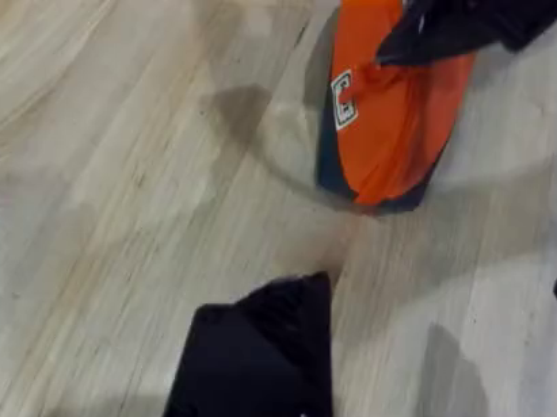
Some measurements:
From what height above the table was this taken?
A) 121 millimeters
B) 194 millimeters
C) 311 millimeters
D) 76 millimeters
C)
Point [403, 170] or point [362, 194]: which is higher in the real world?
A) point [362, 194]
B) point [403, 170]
B)
